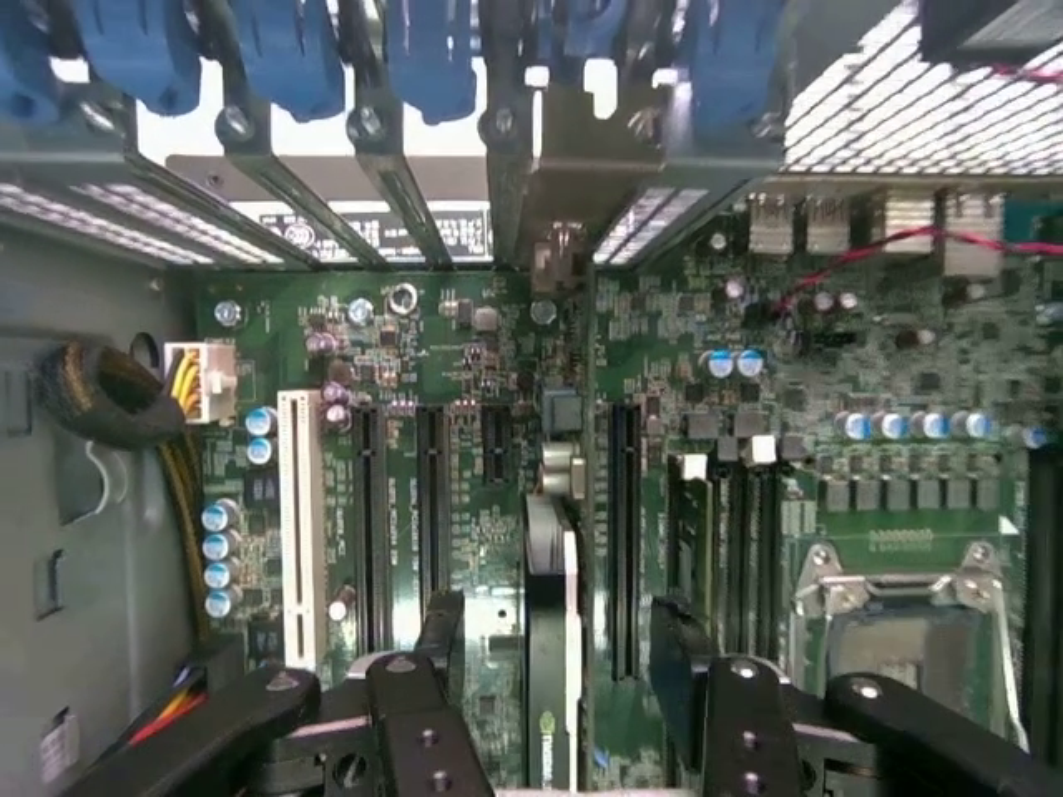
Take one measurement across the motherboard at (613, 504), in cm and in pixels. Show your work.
Real span ≈ 27.0 cm
Edge pixels: (207, 529), (1026, 480)
Apparent span = √((1026 - 207)² + (529 - 480)²) = 820 px
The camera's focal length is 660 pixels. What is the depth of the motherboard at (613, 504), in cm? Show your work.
Distance from the camera = focal length × real span / apparent span = 660 × 27.0 / 820 = 21.7 cm
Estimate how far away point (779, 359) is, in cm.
21.5
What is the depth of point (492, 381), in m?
0.212
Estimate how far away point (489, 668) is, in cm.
21.5
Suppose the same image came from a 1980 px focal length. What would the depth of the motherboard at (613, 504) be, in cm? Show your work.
Distance from the camera = focal length × real span / apparent span = 1980 × 27.0 / 820 = 65.2 cm
